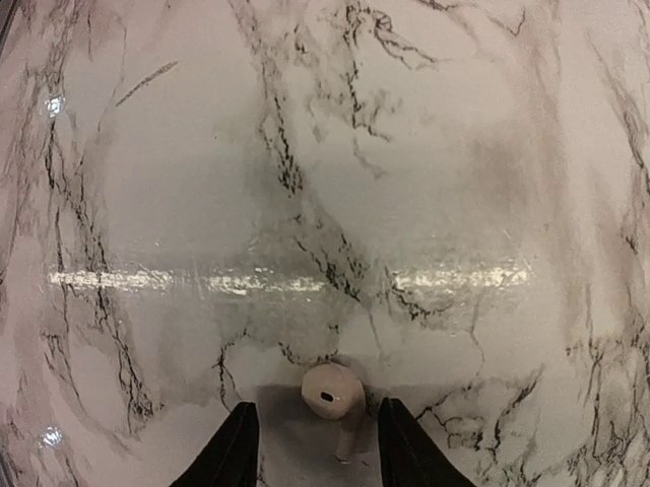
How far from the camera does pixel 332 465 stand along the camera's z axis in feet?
0.316

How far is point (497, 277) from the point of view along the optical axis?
93 mm

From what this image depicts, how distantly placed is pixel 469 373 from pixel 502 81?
9.2 centimetres

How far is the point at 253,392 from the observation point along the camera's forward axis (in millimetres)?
100

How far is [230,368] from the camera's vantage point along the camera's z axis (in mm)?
101

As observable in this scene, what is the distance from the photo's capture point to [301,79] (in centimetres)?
10.2

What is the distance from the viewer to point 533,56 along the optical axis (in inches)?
3.66

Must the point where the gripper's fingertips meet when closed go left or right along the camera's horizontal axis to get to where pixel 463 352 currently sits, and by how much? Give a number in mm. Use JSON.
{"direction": "right", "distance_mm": 42}

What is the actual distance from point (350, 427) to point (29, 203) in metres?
0.153

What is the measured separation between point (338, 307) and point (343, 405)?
0.092 ft

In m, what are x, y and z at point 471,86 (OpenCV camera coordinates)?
(0.049, -0.049, 0.096)

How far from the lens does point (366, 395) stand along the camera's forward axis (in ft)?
0.315

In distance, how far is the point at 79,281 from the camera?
0.109m

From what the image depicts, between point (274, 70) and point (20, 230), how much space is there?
126 mm

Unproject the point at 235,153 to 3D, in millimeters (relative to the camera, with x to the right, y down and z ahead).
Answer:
(-25, -27, 103)

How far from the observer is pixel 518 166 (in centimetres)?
9.3

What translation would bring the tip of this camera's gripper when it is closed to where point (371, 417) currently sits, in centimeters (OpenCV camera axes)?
(1.5, 0.1, 0.2)

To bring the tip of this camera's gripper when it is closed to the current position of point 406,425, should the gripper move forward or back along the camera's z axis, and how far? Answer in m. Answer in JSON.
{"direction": "back", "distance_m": 0.017}

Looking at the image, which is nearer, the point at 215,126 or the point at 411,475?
the point at 411,475

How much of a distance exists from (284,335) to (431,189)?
2.35 inches

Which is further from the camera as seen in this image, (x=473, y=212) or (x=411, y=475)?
(x=473, y=212)

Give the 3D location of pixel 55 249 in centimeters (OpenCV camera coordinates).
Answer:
(-10.3, 0.3, 11.1)

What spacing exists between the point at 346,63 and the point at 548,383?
0.121 meters

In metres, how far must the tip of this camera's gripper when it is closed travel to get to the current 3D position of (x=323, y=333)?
0.026
